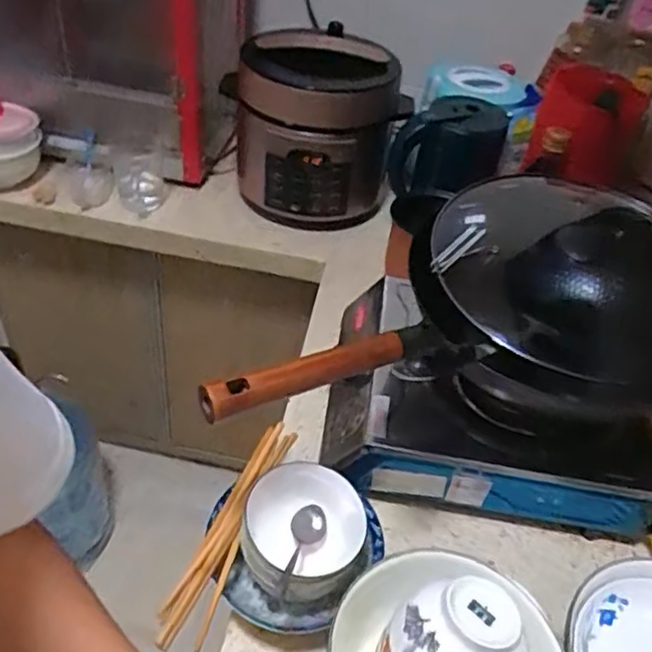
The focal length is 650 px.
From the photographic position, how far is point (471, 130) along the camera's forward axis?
101.9 cm

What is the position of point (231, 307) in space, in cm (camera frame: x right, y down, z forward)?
(-18.9, -3.6, 129.7)

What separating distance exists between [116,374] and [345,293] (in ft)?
2.207

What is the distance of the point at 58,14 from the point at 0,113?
0.649ft

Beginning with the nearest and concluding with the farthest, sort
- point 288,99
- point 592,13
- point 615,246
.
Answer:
point 615,246 → point 288,99 → point 592,13

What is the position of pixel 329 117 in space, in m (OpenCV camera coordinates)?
(0.006, -0.325, 1.014)

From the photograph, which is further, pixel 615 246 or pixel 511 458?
pixel 615 246

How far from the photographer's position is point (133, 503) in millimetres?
1577

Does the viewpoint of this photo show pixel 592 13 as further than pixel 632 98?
Yes

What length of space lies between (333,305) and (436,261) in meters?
0.449

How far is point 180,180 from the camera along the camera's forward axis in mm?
1207

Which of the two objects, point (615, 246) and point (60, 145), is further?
point (60, 145)

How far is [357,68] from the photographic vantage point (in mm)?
1040

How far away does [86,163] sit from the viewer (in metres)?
1.193

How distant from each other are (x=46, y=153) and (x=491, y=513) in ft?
3.290

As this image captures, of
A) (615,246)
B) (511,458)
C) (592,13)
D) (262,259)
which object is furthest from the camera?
(592,13)

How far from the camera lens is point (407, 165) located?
3.696 ft

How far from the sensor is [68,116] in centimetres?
118.2

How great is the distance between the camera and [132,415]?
1.532 meters

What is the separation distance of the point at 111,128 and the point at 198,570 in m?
0.863

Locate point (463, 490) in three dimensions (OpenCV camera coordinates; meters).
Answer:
(0.149, 0.179, 0.708)

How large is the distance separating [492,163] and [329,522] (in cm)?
66.7

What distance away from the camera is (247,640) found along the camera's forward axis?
0.626 meters
